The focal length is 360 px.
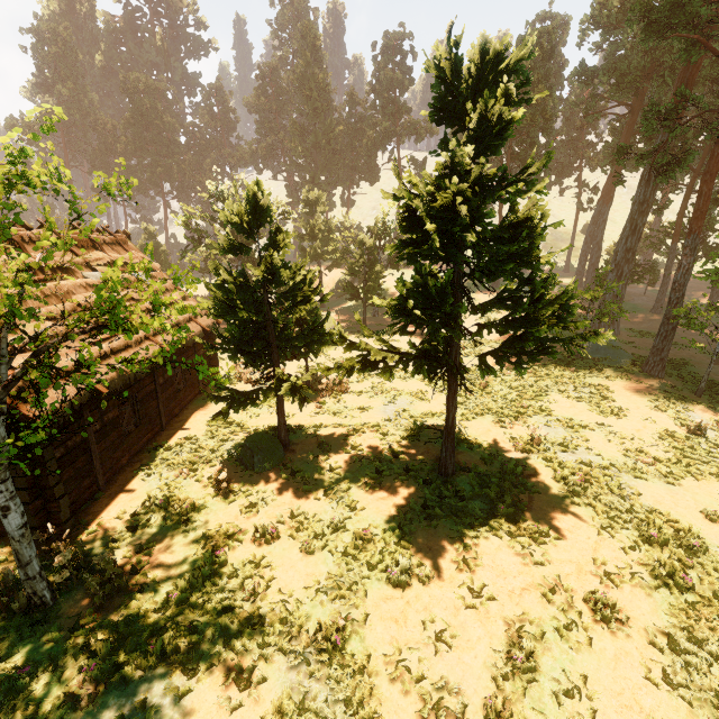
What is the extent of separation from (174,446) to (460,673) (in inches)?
466

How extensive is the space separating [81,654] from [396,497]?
7740 millimetres

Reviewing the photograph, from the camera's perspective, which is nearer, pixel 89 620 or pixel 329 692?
pixel 329 692

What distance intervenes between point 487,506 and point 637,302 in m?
36.1

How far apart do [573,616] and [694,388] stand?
60.2 feet

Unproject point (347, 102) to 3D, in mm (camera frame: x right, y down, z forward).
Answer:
(-1762, -38336, 53688)

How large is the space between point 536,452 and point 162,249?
47.1 m

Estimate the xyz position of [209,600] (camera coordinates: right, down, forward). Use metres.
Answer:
(-3.32, 5.34, 7.97)

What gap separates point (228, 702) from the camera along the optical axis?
630 cm

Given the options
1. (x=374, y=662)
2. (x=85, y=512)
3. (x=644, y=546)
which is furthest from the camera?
(x=85, y=512)

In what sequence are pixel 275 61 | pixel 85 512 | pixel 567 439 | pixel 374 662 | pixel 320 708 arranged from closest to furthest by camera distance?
pixel 320 708
pixel 374 662
pixel 85 512
pixel 567 439
pixel 275 61

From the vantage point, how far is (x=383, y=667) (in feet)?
22.4

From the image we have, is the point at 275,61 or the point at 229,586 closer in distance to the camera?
the point at 229,586

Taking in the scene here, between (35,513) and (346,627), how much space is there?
8190mm

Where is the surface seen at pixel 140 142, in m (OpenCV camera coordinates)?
(-32.94, -32.77, 54.19)

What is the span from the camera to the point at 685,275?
18766 millimetres

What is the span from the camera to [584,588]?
8078mm

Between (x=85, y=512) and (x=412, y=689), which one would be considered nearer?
(x=412, y=689)

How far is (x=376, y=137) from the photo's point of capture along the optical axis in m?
51.6

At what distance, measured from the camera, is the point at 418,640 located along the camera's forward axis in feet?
23.6

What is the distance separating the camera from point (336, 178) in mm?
56125

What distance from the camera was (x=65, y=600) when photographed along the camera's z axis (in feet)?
26.4

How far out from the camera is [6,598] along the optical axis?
24.1ft
